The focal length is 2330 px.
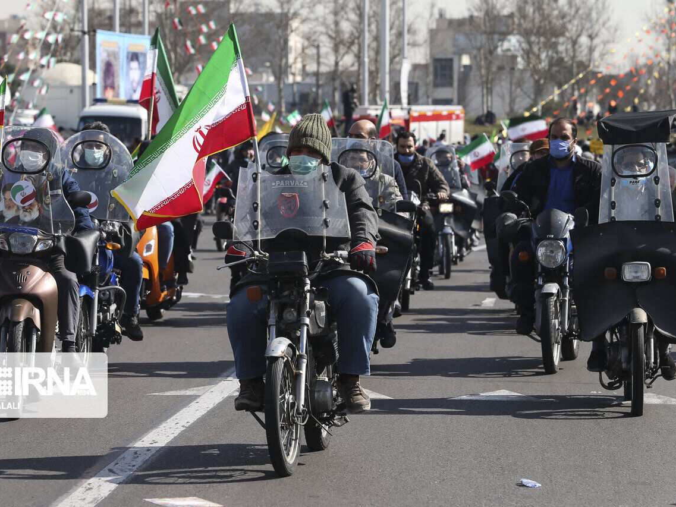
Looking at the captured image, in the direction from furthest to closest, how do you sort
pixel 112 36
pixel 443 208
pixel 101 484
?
pixel 112 36 → pixel 443 208 → pixel 101 484

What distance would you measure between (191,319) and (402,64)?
51.7 metres

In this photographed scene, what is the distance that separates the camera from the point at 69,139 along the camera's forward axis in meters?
17.8

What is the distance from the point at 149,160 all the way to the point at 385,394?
385 cm

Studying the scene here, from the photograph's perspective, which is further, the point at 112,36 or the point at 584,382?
the point at 112,36

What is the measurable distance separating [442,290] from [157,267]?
8478 mm

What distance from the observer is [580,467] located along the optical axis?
1169 cm

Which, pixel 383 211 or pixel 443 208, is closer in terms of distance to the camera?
pixel 383 211

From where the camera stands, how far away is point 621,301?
14.5 metres

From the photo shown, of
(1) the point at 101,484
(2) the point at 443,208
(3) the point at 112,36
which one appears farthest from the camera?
(3) the point at 112,36

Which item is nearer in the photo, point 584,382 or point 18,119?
point 584,382

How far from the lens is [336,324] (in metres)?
11.7

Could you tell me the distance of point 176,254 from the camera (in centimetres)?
2254

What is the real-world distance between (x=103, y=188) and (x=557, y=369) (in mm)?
3726

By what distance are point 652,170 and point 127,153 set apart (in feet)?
14.8

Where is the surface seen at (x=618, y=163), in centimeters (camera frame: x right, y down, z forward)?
(183, -58, 1516)

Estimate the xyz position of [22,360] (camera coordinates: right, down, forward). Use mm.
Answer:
(-1873, 635, 13808)

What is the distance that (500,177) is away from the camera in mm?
27490

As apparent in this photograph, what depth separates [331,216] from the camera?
1173 cm

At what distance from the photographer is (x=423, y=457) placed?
476 inches

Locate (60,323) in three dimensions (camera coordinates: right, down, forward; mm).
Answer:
(-1762, 442, 14777)

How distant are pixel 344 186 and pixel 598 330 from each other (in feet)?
10.0

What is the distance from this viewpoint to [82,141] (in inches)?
702
